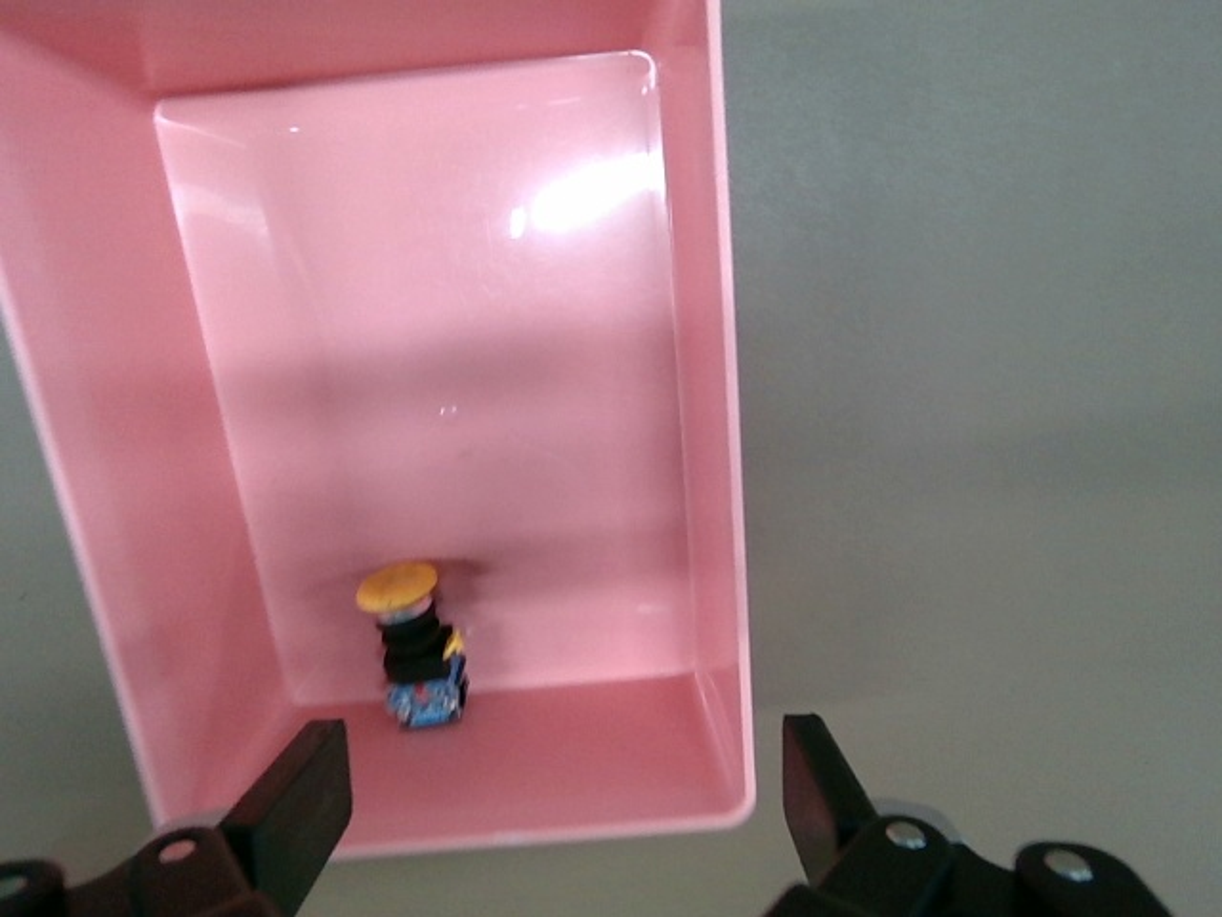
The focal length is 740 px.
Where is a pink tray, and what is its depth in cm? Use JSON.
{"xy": [716, 480], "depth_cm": 28.9}
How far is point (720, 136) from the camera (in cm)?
23.1
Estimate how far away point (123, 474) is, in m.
0.288
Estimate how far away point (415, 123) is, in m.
0.318
